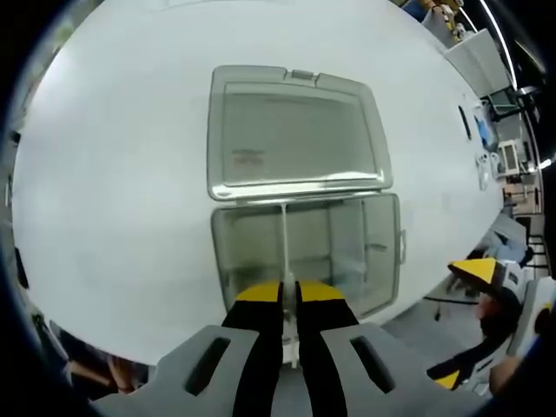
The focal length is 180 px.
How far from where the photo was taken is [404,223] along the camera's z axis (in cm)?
21.6

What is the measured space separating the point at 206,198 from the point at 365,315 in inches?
7.29

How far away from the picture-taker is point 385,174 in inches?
6.43

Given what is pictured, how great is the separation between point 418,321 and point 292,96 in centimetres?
37.5

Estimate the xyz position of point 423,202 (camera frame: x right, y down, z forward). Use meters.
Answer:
(0.216, 0.000, 0.231)

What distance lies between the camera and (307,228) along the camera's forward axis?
0.178 metres

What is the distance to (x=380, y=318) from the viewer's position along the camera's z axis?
20.4 centimetres

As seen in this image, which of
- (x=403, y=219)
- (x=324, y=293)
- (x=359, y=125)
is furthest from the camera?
(x=403, y=219)

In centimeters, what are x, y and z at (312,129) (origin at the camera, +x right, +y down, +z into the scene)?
(2.4, -6.8, 15.9)

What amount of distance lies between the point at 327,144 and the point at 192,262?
16.5 centimetres

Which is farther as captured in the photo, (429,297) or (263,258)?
(429,297)

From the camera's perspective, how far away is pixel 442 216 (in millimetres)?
250

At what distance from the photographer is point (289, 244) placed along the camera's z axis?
0.172 m

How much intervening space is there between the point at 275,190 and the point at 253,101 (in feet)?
0.267

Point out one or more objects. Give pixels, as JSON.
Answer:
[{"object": "white table", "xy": [113, 191]}, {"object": "clear plastic box", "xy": [348, 253]}, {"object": "thin clear divider", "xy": [284, 229]}]

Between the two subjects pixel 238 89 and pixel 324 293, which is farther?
pixel 238 89

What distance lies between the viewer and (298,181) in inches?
5.84

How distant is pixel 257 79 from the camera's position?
0.138 m
